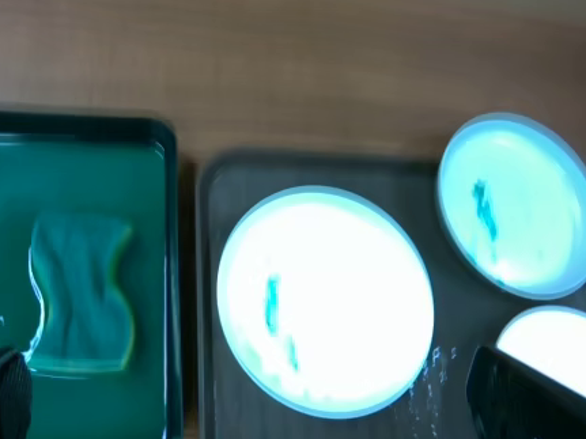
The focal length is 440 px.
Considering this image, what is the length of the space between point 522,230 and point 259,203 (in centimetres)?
27.0

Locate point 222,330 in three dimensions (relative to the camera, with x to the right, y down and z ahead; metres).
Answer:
(-0.056, 0.088, 0.344)

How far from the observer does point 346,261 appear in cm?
40.0

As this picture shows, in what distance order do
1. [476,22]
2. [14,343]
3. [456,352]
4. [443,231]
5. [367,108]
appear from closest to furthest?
[14,343]
[456,352]
[443,231]
[367,108]
[476,22]

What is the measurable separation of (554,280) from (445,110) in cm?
21.1

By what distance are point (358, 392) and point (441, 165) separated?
21.9cm

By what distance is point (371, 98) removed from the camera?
49.4 centimetres

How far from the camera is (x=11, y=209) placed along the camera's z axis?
1.089 feet

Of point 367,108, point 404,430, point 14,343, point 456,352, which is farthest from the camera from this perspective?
point 367,108

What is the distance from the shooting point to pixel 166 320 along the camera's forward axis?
1.095 feet

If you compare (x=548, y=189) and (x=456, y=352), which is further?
(x=548, y=189)

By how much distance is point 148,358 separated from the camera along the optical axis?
0.321m

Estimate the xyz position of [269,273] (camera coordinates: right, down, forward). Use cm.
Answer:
(-2.0, 4.6, 37.3)

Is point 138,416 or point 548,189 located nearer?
point 138,416

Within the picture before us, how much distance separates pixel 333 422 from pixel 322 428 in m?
0.010

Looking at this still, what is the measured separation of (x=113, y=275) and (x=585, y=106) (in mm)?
603

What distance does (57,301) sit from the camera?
29.2 centimetres

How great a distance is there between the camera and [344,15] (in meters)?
0.537

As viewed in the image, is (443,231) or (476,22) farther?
(476,22)

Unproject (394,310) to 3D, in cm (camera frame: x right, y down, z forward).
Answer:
(8.7, 7.9, 39.4)

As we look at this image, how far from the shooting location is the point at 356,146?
46.2cm

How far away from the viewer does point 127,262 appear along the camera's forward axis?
0.343 meters

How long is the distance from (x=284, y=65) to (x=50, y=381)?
37.2cm
